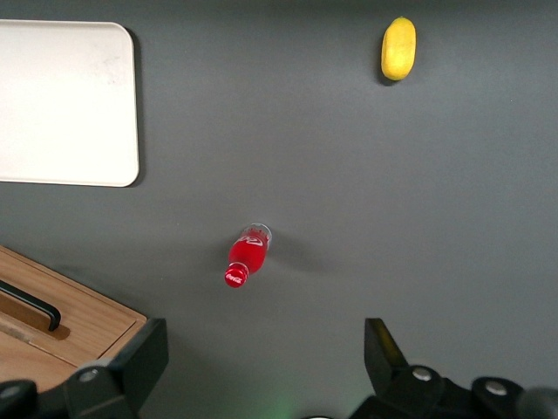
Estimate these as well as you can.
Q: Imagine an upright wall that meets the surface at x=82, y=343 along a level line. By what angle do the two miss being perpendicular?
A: 86°
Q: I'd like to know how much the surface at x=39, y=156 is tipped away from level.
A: 1°
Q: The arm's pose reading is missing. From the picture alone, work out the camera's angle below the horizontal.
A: 77°
